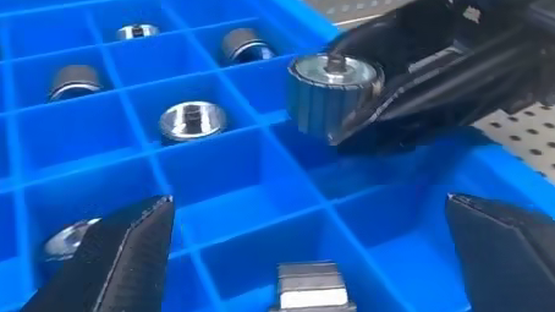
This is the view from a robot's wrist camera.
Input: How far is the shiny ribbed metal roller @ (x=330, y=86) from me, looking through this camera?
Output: The shiny ribbed metal roller @ (x=330, y=86) appears at a camera distance of 17.1 centimeters.
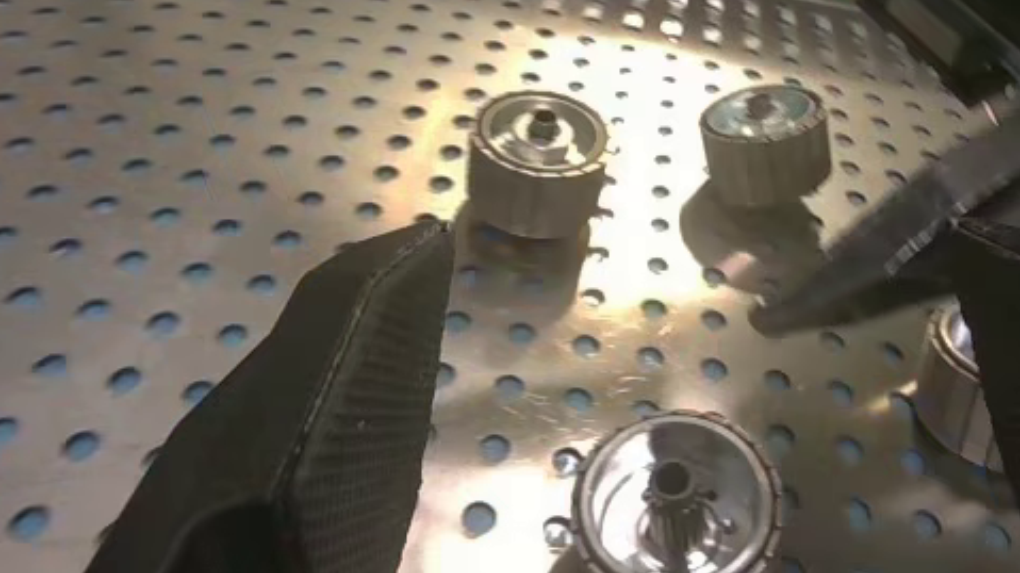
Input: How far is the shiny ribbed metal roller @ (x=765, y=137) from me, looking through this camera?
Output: The shiny ribbed metal roller @ (x=765, y=137) appears at a camera distance of 22.4 centimeters.
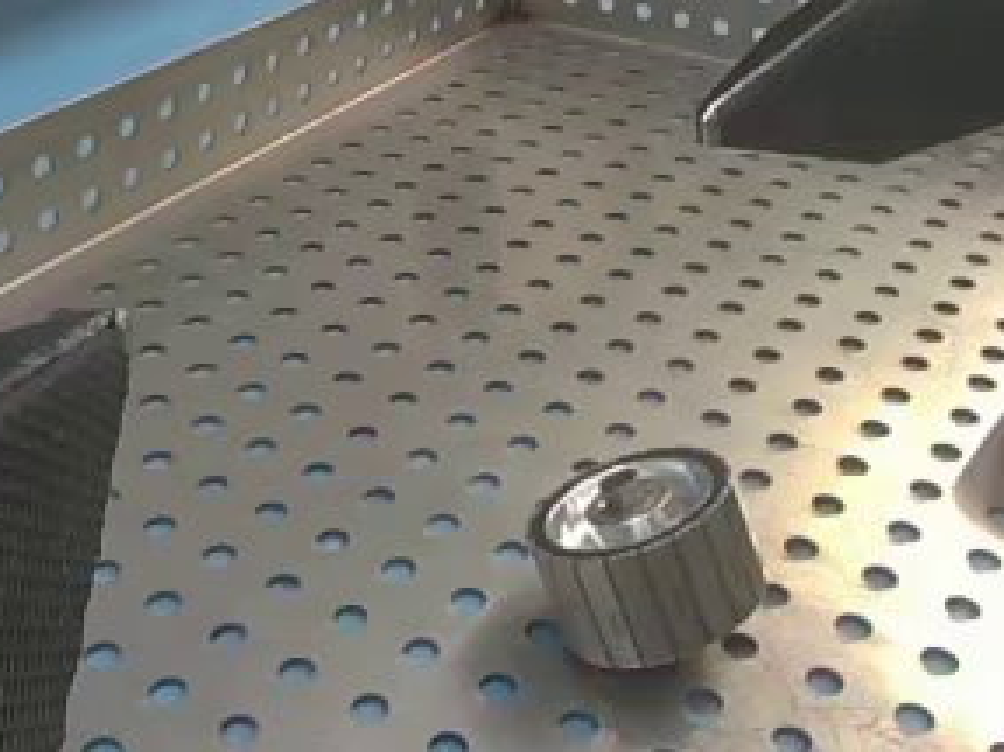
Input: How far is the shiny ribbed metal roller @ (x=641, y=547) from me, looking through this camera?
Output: The shiny ribbed metal roller @ (x=641, y=547) appears at a camera distance of 20.9 centimeters.
